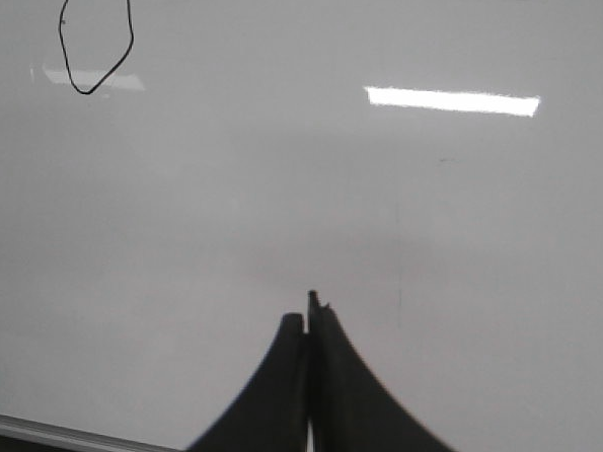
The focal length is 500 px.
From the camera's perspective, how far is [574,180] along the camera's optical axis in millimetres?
307

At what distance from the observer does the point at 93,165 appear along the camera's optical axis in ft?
1.214

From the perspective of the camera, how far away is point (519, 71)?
0.987 feet

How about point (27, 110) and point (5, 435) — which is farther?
point (5, 435)

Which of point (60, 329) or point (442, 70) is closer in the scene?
point (442, 70)

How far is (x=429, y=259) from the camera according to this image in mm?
334

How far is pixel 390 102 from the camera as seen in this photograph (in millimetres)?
319

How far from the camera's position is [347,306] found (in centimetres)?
35.2

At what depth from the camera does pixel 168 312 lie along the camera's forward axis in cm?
38.2

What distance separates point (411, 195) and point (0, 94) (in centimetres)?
31.1

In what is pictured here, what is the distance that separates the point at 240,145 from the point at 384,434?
0.962ft

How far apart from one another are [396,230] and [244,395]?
265 millimetres

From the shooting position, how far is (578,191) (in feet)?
1.008

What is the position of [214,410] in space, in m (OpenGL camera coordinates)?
(-0.068, -0.143, -0.393)

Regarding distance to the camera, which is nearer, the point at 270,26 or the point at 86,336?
the point at 270,26

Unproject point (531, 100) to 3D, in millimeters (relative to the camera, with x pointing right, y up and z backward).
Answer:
(139, 76, -303)

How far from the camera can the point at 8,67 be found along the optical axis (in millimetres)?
368

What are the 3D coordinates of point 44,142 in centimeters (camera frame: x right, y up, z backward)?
(-19.2, 6.3, -37.4)

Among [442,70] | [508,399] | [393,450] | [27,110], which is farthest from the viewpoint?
[27,110]

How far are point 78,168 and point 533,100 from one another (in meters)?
0.316

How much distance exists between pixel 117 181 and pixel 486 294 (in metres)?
0.272

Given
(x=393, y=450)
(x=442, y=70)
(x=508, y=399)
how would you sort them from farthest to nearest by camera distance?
(x=508, y=399)
(x=442, y=70)
(x=393, y=450)
